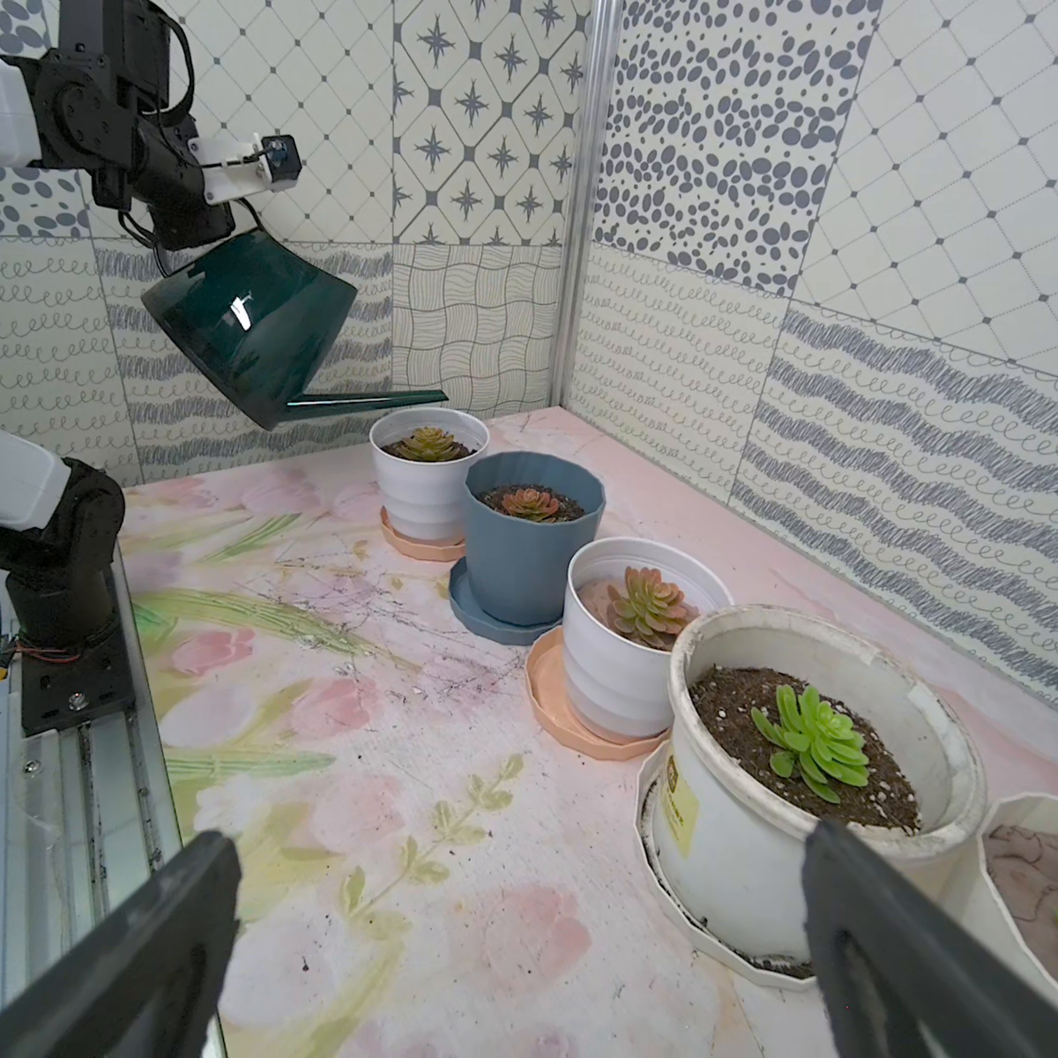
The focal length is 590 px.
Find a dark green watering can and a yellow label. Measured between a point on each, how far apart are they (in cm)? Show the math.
Dark green watering can: at (252, 310), depth ≈ 56.9 cm
Yellow label: at (675, 802), depth ≈ 36.7 cm
Offset across the image ≈ 49.5 cm
Depth offset = 56.9 - 36.7 = 20.2 cm
Total distance = √(offset across the image² + depth offset²) = √(49.5² + 20.2²) = 53.5 cm
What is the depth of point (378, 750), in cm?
45.8
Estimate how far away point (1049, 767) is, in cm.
51.1
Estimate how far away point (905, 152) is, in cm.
60.5
